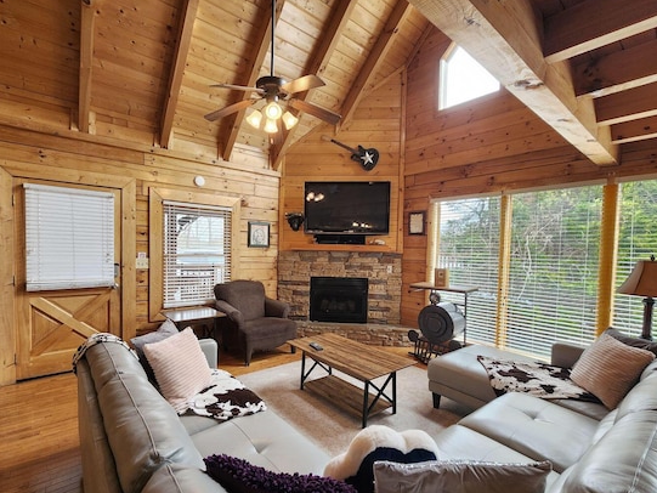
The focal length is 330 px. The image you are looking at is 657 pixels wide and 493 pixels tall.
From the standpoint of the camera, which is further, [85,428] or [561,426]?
[561,426]

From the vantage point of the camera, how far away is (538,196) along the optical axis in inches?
160

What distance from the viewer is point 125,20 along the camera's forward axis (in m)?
3.22

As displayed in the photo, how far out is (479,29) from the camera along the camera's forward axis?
4.69ft

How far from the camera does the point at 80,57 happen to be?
122 inches

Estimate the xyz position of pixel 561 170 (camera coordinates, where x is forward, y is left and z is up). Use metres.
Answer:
(3.88, -2.61, 0.84)

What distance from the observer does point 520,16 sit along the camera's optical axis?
1606 millimetres

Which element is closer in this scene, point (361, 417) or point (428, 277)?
point (361, 417)

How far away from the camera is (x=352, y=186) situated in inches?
204

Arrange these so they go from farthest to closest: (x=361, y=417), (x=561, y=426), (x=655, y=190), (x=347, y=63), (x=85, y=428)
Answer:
(x=347, y=63) > (x=655, y=190) > (x=361, y=417) > (x=561, y=426) > (x=85, y=428)

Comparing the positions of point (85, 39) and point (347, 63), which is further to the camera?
point (347, 63)

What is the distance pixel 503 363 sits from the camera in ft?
9.12

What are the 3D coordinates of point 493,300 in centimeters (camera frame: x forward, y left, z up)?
(436, -214, -72)

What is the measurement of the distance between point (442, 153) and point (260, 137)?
2694mm

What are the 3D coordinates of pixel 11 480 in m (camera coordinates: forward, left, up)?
(1.81, 1.93, -1.42)

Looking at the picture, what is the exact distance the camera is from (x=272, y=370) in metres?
3.69

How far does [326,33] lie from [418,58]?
1695mm

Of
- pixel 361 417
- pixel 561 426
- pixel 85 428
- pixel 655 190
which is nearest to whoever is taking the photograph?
pixel 85 428

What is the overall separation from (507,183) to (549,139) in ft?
2.05

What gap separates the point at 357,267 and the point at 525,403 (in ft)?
10.5

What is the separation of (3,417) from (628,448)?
398 centimetres

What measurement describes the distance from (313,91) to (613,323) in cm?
448

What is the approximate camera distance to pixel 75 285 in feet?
11.2
